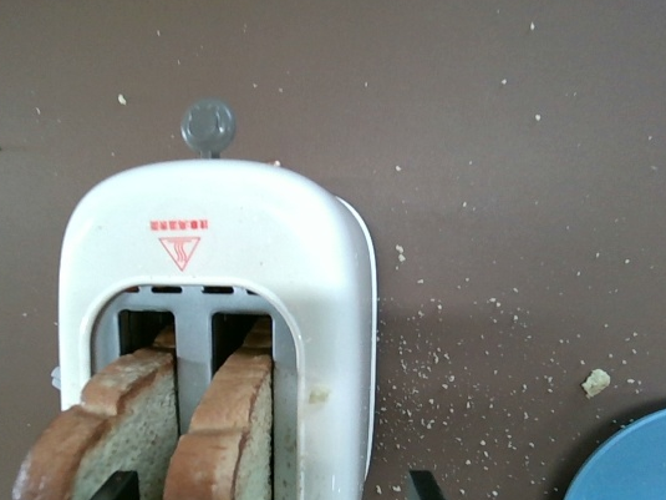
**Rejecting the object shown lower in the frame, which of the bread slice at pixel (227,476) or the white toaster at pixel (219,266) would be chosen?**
the white toaster

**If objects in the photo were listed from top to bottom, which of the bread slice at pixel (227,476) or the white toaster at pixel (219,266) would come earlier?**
the white toaster

